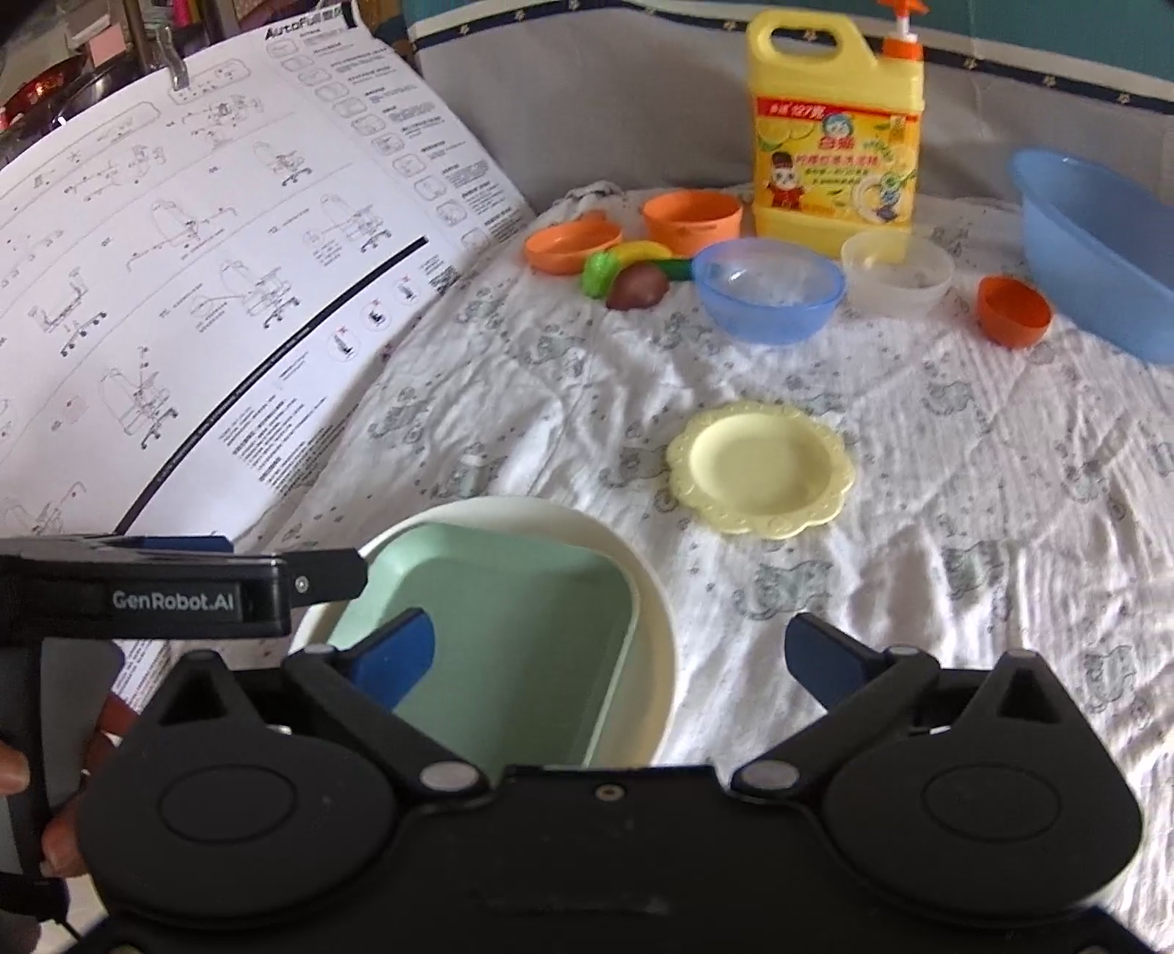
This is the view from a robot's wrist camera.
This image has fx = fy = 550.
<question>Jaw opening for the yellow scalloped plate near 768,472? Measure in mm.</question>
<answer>Maybe 100 mm.</answer>
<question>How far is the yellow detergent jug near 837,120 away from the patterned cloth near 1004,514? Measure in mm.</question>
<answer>approx 328 mm</answer>
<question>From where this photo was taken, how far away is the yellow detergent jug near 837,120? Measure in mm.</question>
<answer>Depth: 341 mm.</answer>
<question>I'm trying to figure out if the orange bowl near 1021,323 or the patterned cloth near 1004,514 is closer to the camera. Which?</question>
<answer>The patterned cloth is in front.</answer>
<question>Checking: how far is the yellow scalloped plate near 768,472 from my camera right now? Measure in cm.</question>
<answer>I'd estimate 28.4 cm.</answer>
